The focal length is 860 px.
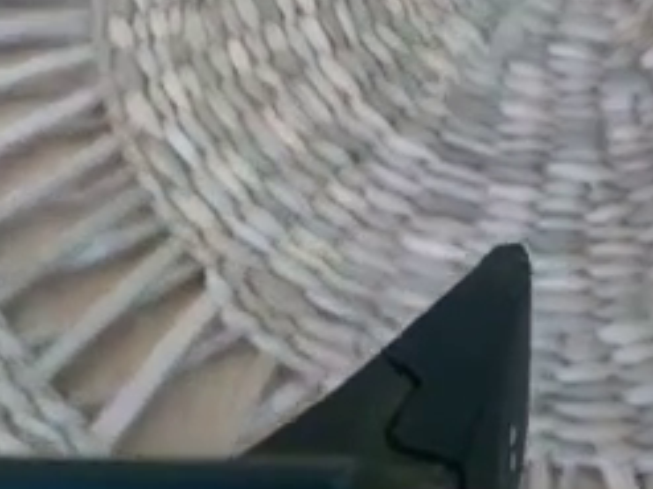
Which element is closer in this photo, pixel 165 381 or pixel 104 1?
pixel 165 381

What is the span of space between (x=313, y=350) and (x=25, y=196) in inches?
2.71

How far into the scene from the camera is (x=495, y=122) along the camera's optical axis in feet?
0.63

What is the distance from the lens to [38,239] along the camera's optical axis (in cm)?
19.2

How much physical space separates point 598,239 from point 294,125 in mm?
72

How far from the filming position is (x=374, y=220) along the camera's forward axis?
187 millimetres

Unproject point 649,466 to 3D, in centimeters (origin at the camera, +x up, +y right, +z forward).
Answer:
(-4.3, 6.1, 16.1)

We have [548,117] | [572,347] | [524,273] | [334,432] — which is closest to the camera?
[334,432]

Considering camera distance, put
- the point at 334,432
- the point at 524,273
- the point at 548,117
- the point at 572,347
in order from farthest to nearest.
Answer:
the point at 548,117
the point at 572,347
the point at 524,273
the point at 334,432

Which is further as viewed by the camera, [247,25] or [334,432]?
[247,25]

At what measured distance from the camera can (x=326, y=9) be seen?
210mm

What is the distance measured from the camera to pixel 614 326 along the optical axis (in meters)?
0.17

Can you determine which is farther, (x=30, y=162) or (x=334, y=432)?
(x=30, y=162)

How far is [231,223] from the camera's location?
7.46 inches

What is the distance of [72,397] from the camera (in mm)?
178

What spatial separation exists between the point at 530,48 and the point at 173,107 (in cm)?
8.3

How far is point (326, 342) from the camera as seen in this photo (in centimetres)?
17.8

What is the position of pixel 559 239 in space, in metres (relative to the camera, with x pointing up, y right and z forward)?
(0.001, 0.050, 0.180)

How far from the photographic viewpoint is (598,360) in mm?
169

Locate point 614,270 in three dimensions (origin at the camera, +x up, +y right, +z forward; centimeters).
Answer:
(-0.6, 6.1, 17.6)

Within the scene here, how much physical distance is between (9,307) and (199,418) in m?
0.04

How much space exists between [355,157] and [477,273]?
101 mm

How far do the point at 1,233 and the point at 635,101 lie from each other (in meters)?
0.14
